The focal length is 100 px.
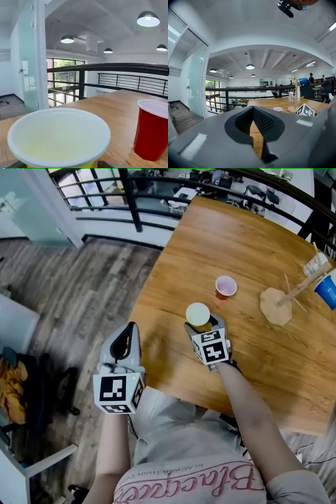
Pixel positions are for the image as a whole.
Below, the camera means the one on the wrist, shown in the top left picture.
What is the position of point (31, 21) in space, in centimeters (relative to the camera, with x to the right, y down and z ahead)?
(-82.2, -111.3, 153.1)

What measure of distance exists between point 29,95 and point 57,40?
12.140 feet

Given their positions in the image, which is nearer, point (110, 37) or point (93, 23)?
point (93, 23)

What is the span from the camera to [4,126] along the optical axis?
173mm

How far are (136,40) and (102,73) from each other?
3092 millimetres

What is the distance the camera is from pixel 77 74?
7066 mm

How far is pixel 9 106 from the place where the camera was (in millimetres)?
2503

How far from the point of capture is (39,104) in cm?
161.6

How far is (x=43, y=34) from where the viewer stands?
1.556m

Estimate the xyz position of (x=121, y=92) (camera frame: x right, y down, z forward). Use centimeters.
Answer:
(23.6, 4.8, 64.5)

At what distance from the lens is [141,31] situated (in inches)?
207.43

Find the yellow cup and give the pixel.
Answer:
[59,156]

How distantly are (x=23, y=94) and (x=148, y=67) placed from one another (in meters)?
2.391

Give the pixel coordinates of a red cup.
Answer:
[156,130]

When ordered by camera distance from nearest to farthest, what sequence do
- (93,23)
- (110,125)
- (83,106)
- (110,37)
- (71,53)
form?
(110,125) < (83,106) < (93,23) < (71,53) < (110,37)

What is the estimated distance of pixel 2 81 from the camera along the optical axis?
341.4 centimetres

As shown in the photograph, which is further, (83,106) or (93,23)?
(93,23)

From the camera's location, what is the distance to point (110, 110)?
1.037ft

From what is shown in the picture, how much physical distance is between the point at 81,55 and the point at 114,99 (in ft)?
19.441
